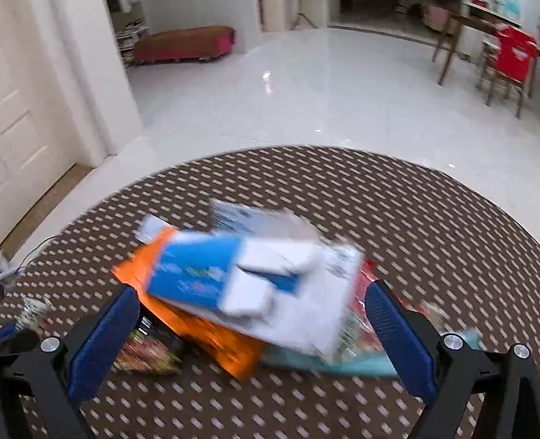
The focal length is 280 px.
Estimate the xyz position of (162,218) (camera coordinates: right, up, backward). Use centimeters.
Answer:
(-9.0, 0.0, -22.8)

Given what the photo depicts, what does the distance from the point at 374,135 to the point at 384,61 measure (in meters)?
1.573

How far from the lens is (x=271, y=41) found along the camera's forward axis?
306.9cm

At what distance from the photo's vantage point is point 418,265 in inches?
7.16

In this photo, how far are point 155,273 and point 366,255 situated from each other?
0.140m

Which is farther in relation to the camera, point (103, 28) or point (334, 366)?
point (103, 28)

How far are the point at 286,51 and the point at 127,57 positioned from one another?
204.4 cm

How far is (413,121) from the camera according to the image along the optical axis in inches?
65.16

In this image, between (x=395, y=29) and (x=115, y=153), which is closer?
(x=115, y=153)

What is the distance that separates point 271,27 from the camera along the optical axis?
3381 mm

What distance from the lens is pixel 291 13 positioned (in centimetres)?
335.2

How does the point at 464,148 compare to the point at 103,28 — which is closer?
the point at 103,28

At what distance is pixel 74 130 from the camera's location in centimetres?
133.1

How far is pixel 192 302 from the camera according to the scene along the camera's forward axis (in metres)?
0.139

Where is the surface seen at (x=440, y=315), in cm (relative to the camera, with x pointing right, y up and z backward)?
(11.3, -6.4, -15.5)

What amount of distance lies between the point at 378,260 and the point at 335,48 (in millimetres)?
3289

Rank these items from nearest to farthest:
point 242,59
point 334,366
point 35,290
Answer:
point 334,366 → point 35,290 → point 242,59

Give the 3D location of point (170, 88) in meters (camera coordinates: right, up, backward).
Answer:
(-0.886, 1.172, -2.249)

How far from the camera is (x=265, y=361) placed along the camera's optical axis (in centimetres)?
14.9

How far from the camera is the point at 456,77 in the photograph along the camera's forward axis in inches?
89.30

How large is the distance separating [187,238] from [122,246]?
0.080 m

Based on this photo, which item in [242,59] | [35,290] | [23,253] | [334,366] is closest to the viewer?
[334,366]

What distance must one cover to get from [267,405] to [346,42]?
12.359 feet
